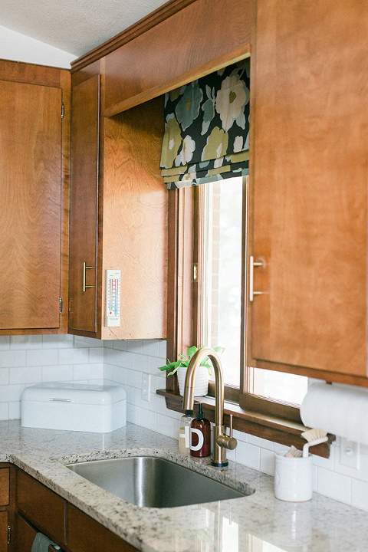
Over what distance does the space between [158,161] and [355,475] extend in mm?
1568

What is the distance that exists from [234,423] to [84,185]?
1248 millimetres

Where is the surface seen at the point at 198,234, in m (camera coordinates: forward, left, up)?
(2.56, -0.07, 0.18)

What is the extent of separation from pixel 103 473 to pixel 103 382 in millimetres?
956

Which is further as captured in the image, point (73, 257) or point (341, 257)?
point (73, 257)

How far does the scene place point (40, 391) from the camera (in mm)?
2766

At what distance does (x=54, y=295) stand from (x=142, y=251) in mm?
515

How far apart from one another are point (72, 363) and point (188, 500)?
1.25m

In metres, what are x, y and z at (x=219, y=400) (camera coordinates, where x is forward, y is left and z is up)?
(2.04, -0.12, -0.43)

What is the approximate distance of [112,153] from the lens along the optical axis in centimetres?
253

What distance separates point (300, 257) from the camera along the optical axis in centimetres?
144

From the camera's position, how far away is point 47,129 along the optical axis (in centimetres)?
275

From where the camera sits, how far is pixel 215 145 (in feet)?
7.43

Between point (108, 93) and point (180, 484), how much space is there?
1614 mm

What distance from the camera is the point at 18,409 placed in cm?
298

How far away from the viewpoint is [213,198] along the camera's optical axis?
2484 mm

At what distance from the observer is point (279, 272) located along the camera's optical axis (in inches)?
59.2

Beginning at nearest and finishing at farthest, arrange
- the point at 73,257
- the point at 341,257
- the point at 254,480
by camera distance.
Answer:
the point at 341,257, the point at 254,480, the point at 73,257

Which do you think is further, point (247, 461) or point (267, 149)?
point (247, 461)

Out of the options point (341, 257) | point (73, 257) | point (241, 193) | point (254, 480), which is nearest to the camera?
point (341, 257)

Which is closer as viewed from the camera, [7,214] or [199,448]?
[199,448]

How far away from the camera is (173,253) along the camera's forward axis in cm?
260

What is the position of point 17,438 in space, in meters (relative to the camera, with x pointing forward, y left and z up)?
(2.55, 0.72, -0.70)
